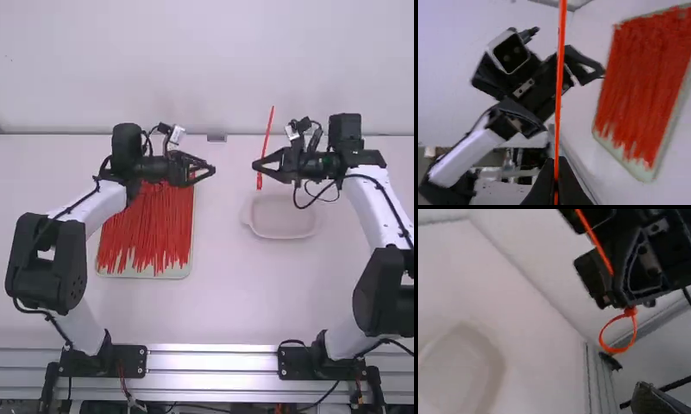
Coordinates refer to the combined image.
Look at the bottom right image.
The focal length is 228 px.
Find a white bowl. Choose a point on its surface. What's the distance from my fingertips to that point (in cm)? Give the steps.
Where the fingertips would meet: pixel (522, 394), depth ≈ 9.5 cm
White bowl: pixel (458, 380), depth ≈ 38.6 cm
Ahead = object depth - fingertip depth = 38.6 - 9.5 = 29.1 cm
Right of the fingertips ≈ -10.7 cm
Down from the fingertips ≈ 8.1 cm
Distance = sqrt(ahead^2 + right^2 + down^2) = sqrt(29.1^2 + (-10.7)^2 + 8.1^2) = 32.0 cm
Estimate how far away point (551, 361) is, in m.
0.658
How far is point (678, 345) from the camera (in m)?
0.897
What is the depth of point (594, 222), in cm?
21.6
